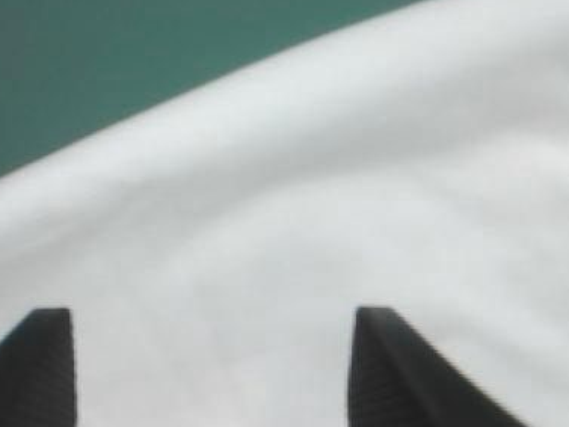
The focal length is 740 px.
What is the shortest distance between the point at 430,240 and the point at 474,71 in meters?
0.066

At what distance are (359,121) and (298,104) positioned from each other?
22mm

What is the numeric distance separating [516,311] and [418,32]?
3.94 inches

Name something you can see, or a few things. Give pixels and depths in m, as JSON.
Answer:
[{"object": "T-shirt", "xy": [338, 186], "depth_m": 0.244}]

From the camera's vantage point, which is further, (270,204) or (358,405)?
(270,204)

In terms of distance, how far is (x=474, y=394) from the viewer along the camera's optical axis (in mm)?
94

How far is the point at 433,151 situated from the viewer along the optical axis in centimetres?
25.8

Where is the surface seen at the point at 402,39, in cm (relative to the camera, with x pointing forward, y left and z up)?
(26.3, -4.1, 6.1)

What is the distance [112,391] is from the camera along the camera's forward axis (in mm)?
212

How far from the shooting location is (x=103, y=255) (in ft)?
0.708

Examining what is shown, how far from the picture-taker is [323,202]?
24.1 cm

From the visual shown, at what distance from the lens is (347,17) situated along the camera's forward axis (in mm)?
262

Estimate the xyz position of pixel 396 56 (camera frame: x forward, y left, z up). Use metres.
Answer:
(0.261, -0.038, 0.055)

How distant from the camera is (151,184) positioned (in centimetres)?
22.4

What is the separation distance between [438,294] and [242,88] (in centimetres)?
9.1

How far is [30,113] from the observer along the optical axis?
226 mm

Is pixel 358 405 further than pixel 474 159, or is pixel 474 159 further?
pixel 474 159
